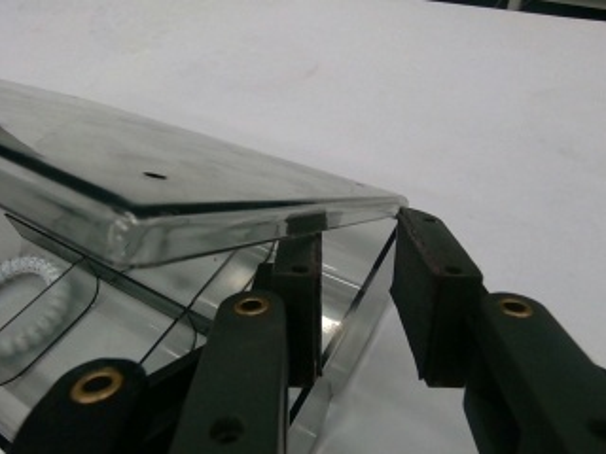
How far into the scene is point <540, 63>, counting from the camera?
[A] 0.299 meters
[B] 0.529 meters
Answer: A
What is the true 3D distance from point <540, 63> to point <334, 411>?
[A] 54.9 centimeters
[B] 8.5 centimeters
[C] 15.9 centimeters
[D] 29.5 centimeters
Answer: D
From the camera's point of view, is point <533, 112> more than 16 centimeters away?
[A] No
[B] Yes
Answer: B
